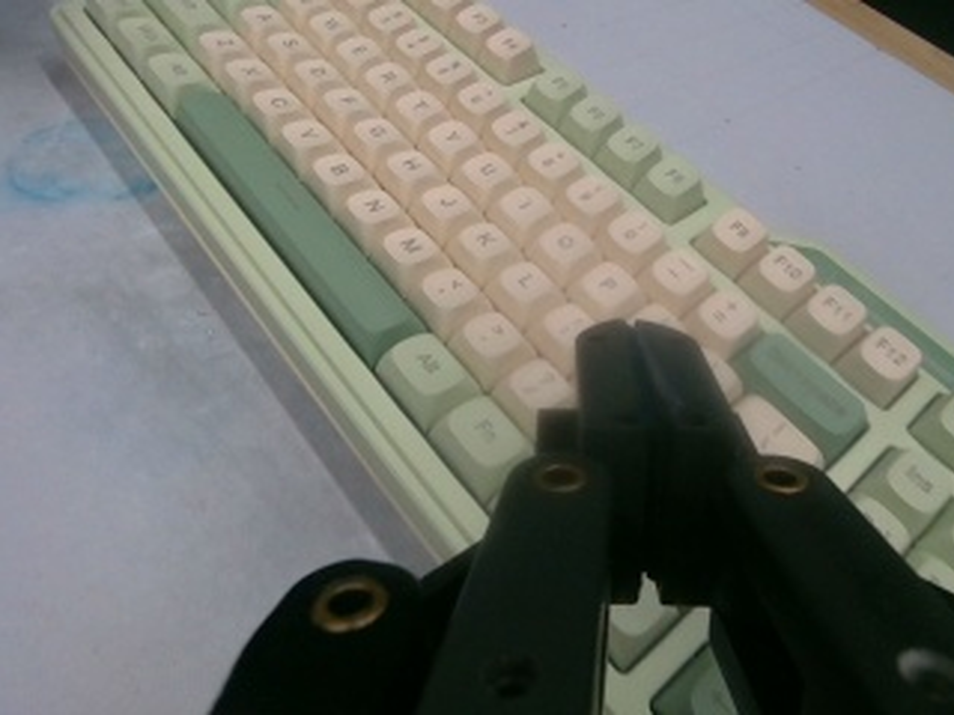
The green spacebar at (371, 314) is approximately 17 millimeters in width.
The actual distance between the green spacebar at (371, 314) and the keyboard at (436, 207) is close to 43 millimeters.
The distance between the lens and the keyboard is 191 millimeters.
